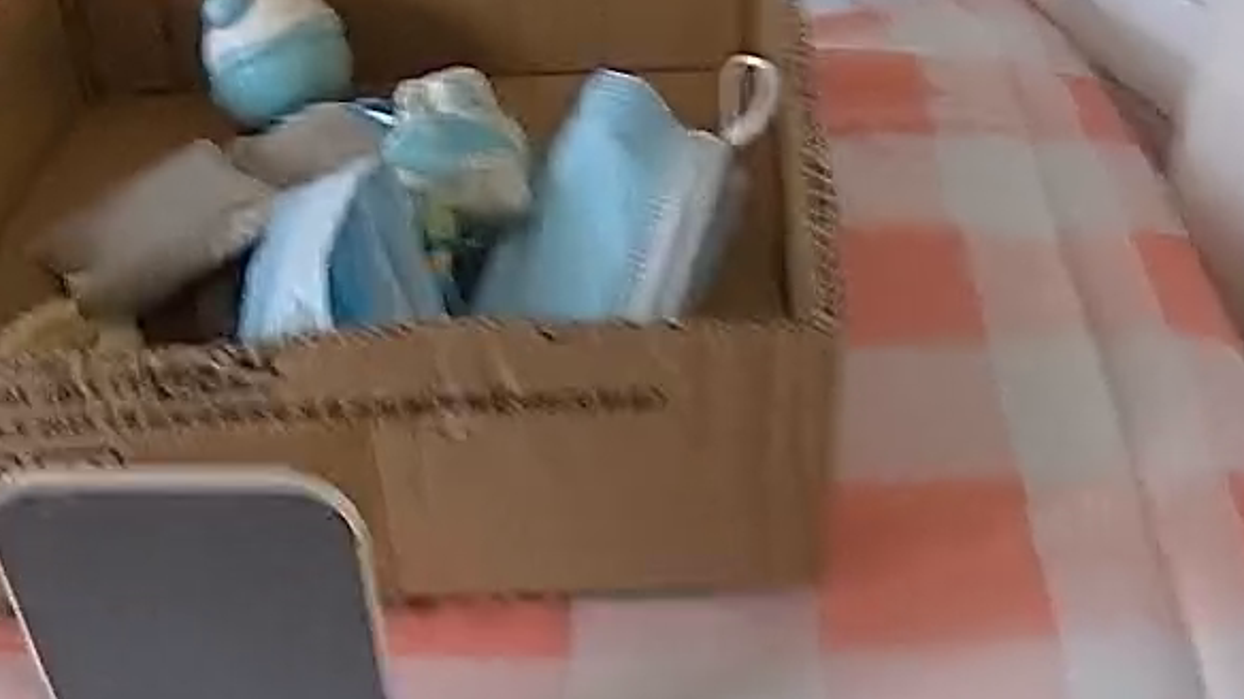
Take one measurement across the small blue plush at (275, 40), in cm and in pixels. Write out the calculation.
True size ~ 4.5 cm
Opposite edges: (204, 70), (336, 15)
Size in pixels = sqrt((336 - 204)**2 + (70 - 15)**2) = 143 px
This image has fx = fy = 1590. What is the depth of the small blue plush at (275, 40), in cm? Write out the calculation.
Distance = focal length * true size / size in pixels = 1590 * 4.5 / 143 = 50.0 cm
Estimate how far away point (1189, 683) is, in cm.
34.3
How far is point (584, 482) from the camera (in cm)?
33.7
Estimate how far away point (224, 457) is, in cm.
33.0
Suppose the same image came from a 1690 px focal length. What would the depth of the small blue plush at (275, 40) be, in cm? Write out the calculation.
Distance = focal length * true size / size in pixels = 1690 * 4.5 / 143 = 53.2 cm
